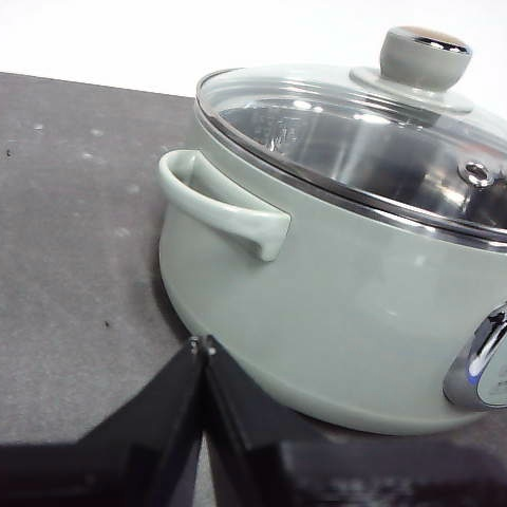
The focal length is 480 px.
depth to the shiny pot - 20 cm
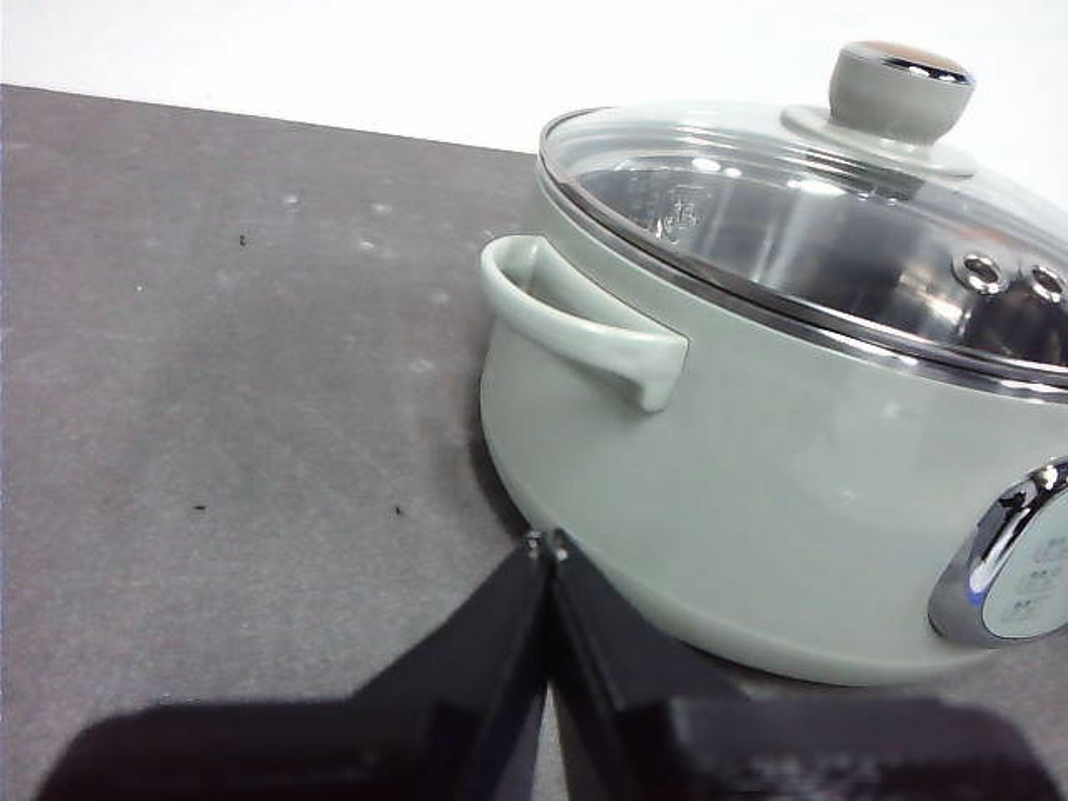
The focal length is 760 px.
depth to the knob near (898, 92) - 25 cm
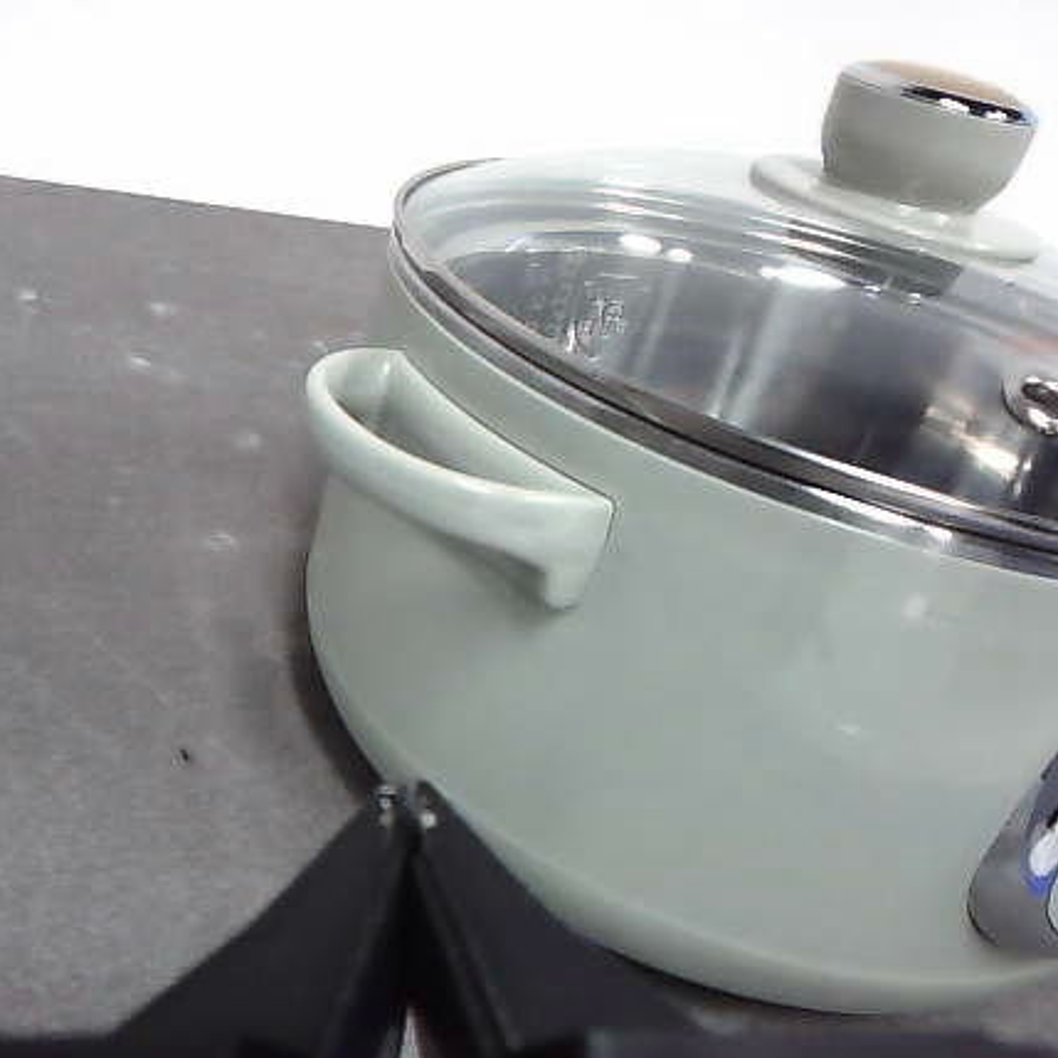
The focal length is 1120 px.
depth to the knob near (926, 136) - 25 cm
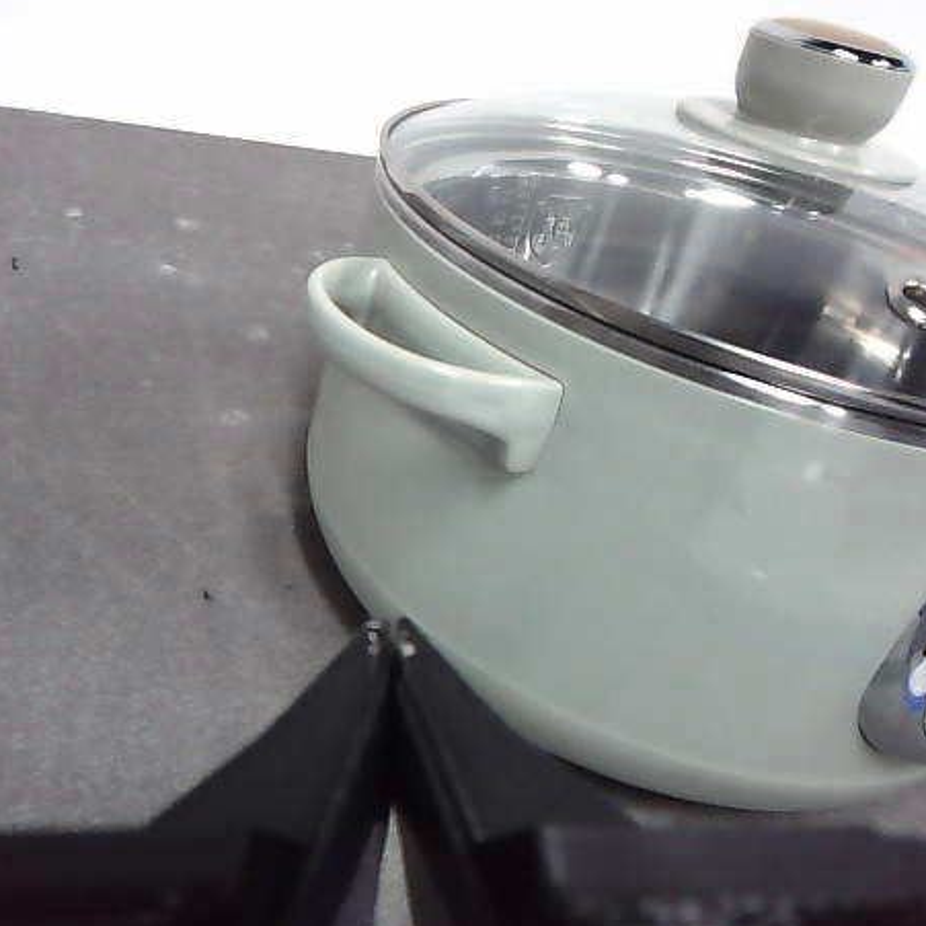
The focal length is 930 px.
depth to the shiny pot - 20 cm
